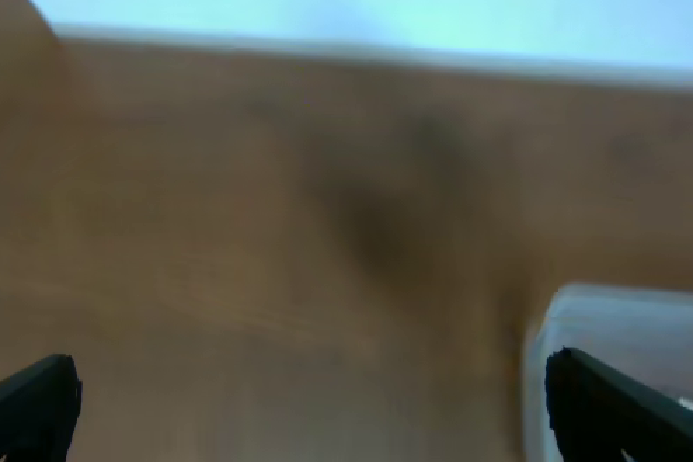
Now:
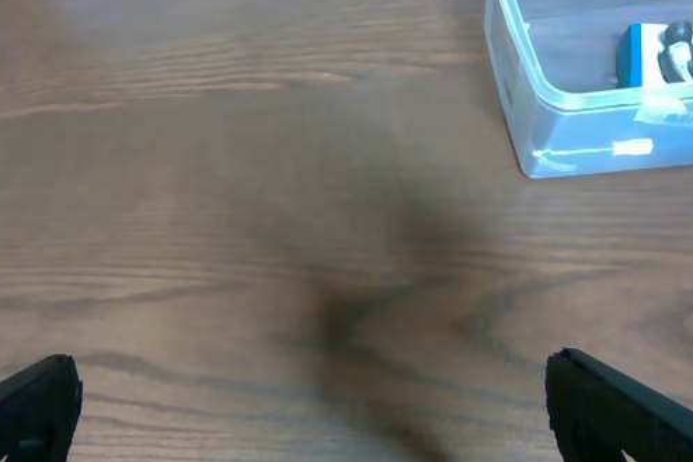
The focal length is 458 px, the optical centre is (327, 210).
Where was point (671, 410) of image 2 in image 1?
on the gripper
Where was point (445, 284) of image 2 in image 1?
out of view
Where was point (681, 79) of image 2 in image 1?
out of view
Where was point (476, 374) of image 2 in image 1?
out of view
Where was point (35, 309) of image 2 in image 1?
out of view
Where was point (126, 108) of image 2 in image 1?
[166, 324]
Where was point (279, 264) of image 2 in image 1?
out of view
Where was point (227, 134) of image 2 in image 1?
[260, 391]
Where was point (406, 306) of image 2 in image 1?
out of view
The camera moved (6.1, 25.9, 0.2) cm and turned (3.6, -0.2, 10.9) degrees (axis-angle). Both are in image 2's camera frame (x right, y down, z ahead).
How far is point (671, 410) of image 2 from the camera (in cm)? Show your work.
In image 1: it moves with the camera, so can't triangulate
Depth ≈ 6.8 cm
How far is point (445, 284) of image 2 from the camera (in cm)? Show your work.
In image 1: out of view, so can't triangulate
Depth ≈ 29.8 cm
